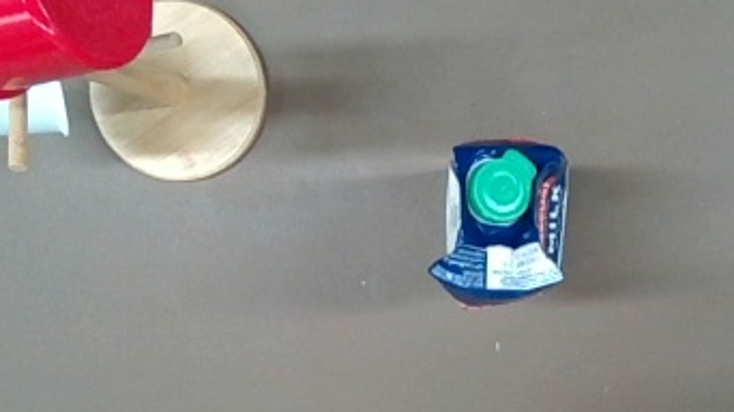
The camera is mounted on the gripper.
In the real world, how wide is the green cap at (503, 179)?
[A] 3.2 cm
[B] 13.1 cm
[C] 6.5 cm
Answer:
[A]
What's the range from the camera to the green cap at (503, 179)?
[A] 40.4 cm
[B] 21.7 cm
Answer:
[A]
